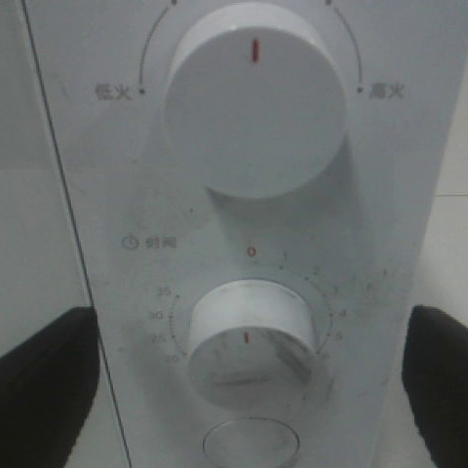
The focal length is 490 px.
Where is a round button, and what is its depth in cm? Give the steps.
Position in the image: (254, 109)
Edges: (165, 99), (345, 99)
Span in the image = 345 - 165 = 180 px
True span ~ 3.4 cm
Distance = focal length * true span / span in the image = 490 * 3.4 / 180 = 9.3 cm
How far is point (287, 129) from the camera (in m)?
0.096
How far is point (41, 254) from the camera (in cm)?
13.3
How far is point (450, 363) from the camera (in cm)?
9.8
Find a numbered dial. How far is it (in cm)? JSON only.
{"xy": [252, 340], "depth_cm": 12.8}
